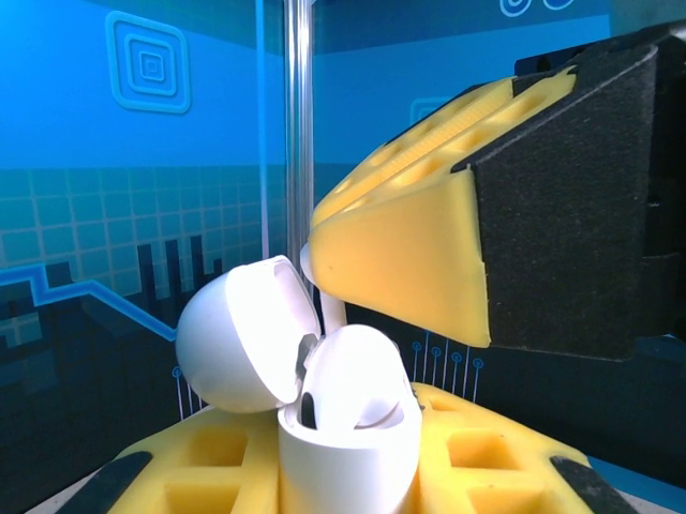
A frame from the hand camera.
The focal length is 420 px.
Do you have the charging case in sight? Answer: Yep
How far into the scene is point (169, 51), counting from the camera (meters)? Use a full sentence. Answer: The distance from the camera to point (169, 51) is 0.574 m.
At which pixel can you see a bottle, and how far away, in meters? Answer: No bottle in view, so I can't say.
